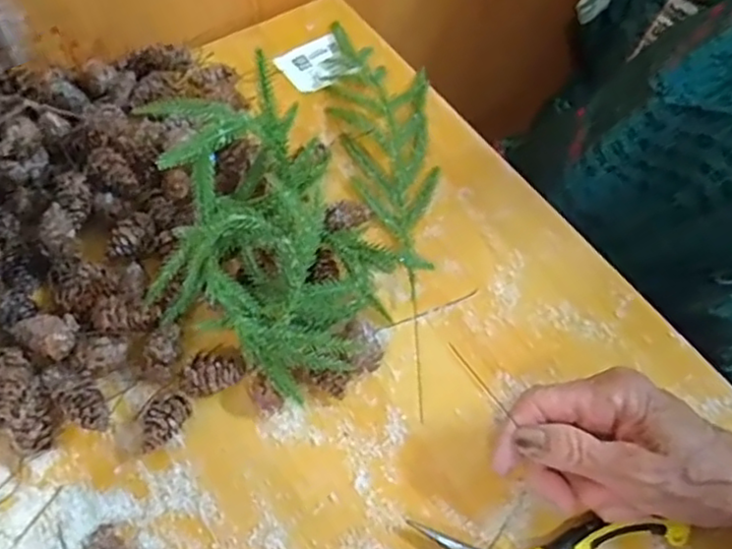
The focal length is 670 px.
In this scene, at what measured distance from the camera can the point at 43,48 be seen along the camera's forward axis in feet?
1.544

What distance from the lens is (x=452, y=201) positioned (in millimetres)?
472

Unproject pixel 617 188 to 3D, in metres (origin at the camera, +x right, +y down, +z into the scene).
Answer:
(0.226, -0.077, 0.604)

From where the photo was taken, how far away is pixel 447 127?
19.88 inches

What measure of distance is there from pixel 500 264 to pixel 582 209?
241mm

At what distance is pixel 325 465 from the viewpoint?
0.370 meters

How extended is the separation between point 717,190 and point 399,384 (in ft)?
1.180

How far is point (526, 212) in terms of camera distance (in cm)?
46.8

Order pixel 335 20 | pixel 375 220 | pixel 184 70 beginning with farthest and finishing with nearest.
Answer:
pixel 335 20 → pixel 184 70 → pixel 375 220

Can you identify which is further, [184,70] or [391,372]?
[184,70]

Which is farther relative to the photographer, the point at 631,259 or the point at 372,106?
the point at 631,259

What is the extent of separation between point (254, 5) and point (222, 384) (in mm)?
340

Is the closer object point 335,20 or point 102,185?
point 102,185

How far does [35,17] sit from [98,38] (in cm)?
4.7

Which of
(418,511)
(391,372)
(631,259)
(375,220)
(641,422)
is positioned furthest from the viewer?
(631,259)

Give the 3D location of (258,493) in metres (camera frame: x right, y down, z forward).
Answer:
(-0.059, 0.119, 0.360)

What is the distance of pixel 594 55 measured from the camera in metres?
0.839

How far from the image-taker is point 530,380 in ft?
1.323

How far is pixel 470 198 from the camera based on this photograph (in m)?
0.476

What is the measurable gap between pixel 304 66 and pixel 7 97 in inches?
8.93

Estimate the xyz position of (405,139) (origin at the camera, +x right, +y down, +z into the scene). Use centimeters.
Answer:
(2.9, -9.8, 48.1)

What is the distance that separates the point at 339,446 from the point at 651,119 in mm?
366

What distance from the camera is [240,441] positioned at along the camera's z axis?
0.375 meters
